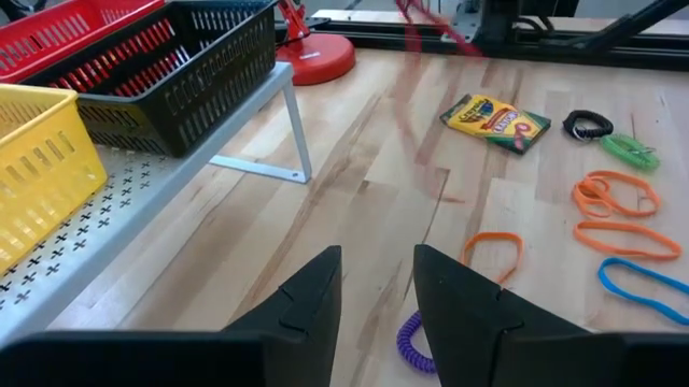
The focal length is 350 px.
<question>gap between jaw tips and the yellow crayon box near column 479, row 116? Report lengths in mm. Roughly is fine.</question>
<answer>381</answer>
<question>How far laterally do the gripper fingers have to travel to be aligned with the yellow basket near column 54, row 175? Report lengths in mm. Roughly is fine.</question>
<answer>170 left</answer>
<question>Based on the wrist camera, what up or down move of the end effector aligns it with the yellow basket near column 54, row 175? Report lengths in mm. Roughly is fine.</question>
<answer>2 up</answer>
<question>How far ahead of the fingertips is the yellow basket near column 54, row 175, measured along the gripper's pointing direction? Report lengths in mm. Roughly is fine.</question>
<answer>83</answer>
